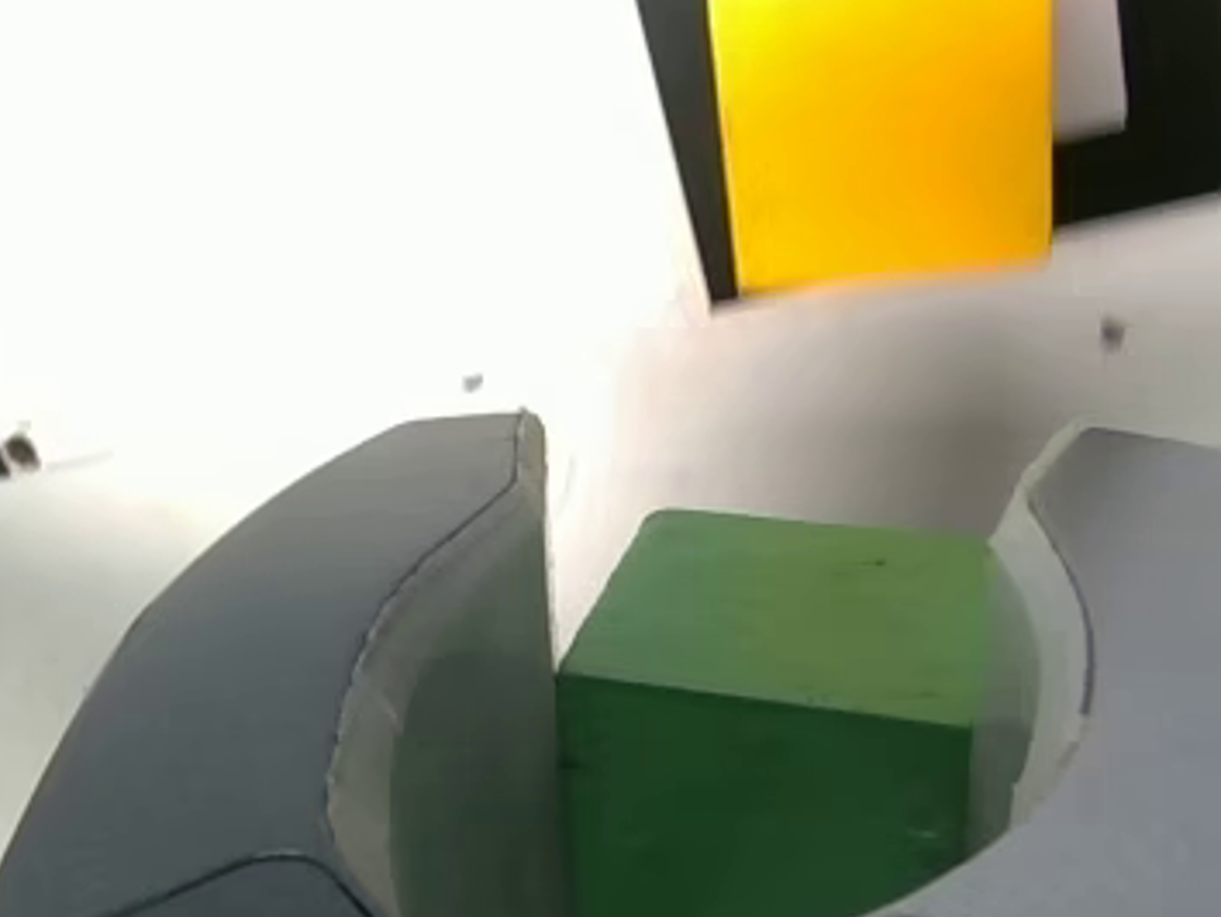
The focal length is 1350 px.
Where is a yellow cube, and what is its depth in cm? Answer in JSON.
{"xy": [881, 56], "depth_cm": 16.4}
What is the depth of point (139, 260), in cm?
28.4
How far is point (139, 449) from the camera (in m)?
0.307
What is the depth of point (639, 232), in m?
0.262
